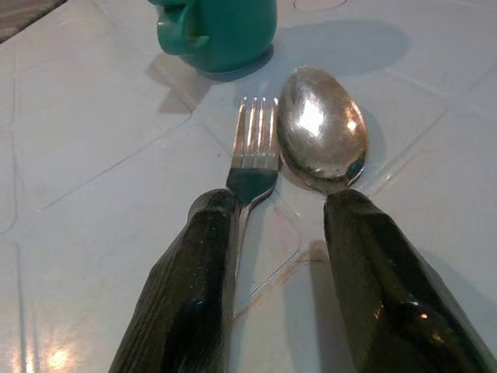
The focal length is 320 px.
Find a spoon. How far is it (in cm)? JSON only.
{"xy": [322, 128], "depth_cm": 12.8}
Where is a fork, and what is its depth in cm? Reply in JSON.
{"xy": [255, 151], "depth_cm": 14.5}
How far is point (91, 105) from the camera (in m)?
0.209
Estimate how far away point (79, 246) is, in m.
0.130
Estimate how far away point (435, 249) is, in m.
0.105
